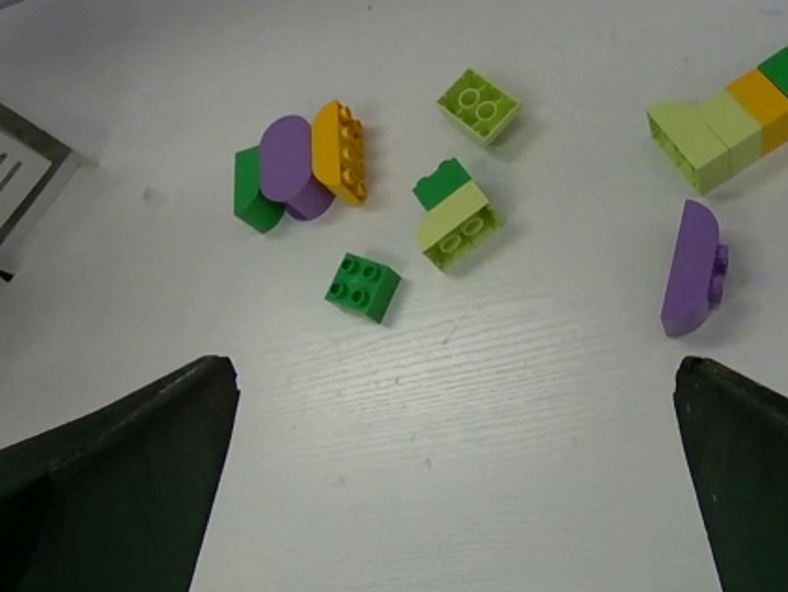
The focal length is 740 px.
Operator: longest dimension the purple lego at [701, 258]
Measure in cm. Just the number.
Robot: 5.9
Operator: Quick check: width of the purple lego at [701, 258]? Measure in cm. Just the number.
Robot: 2.6
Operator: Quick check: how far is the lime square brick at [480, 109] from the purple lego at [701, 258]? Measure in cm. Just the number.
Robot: 16.2
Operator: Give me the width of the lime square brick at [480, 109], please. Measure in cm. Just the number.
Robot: 3.4
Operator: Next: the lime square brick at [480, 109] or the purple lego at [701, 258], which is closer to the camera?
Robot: purple lego
